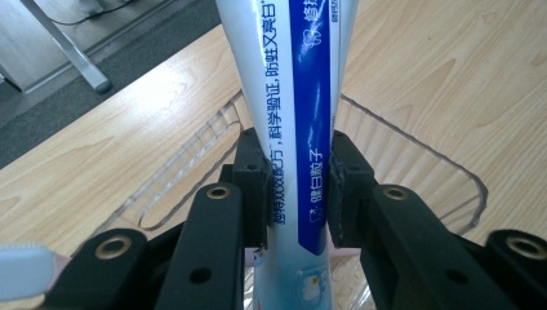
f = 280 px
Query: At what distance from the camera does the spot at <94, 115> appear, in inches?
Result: 10.5 in
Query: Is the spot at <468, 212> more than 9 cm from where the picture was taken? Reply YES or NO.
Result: YES
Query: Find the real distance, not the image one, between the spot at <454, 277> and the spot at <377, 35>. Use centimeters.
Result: 28.1 cm
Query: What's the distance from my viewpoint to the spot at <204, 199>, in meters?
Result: 0.072 m
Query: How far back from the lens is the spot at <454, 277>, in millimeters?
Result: 52 mm
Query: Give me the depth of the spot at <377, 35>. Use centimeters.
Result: 28.2 cm
